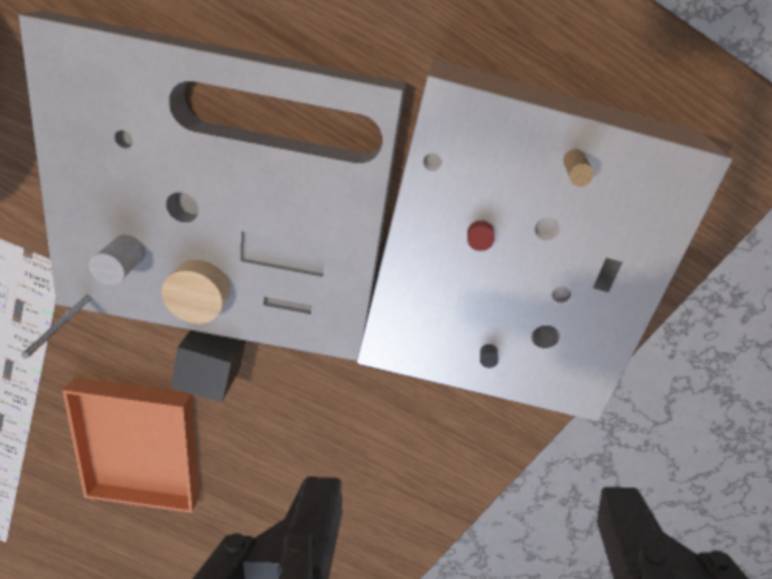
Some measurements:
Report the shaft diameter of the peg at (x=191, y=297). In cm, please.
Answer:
3cm
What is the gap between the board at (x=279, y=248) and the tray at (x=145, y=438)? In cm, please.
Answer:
7cm
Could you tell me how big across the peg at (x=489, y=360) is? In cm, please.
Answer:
1cm
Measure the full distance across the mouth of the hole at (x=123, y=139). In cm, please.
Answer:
1cm
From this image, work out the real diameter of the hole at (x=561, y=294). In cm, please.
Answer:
1cm
